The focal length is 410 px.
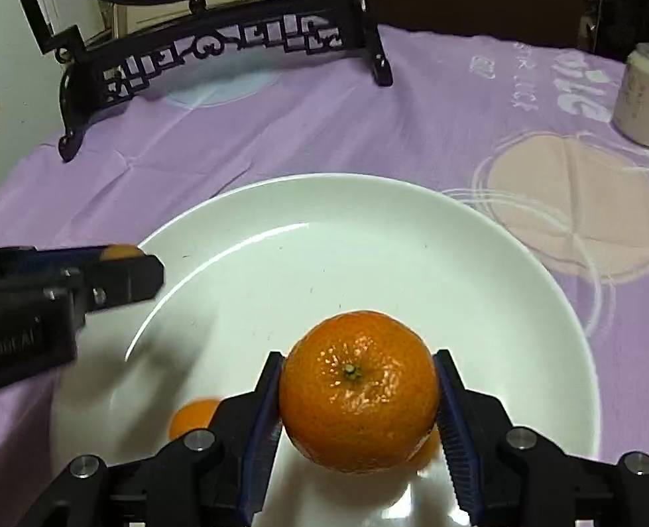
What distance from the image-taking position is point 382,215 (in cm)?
23.1

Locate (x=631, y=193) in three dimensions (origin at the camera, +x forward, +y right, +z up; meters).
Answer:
(0.242, 0.230, 0.053)

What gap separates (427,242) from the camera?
0.22 meters

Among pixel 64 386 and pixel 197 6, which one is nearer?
pixel 64 386

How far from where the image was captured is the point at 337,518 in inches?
5.78

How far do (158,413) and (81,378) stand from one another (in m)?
0.05

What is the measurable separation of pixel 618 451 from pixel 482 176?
0.21m

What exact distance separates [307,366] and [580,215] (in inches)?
9.10

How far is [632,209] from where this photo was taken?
231 millimetres

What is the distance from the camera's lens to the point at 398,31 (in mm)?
475

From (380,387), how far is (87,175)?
38.7cm

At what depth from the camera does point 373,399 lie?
92 mm

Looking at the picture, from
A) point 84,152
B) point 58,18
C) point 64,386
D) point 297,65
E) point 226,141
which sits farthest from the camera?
point 58,18

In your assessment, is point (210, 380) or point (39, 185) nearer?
point (210, 380)

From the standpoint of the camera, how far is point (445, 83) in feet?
1.24

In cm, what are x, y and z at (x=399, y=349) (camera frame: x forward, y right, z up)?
(10.0, 1.9, -2.2)

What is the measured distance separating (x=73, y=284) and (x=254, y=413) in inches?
2.39

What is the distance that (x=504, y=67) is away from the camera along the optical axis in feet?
1.29

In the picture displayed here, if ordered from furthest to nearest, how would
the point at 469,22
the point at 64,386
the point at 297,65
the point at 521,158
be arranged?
1. the point at 469,22
2. the point at 297,65
3. the point at 521,158
4. the point at 64,386

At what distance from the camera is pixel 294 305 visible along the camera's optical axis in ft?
0.72

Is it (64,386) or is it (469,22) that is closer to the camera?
(64,386)

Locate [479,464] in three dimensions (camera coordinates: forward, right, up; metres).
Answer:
(0.068, 0.029, -0.039)

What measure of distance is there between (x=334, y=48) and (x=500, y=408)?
1.468 feet
